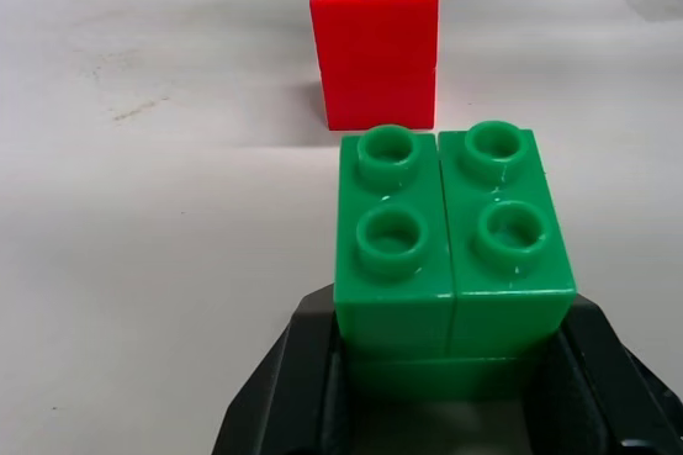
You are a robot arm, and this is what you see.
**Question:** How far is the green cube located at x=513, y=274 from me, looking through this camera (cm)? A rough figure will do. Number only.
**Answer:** 7

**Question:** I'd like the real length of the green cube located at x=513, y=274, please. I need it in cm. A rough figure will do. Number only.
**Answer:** 4

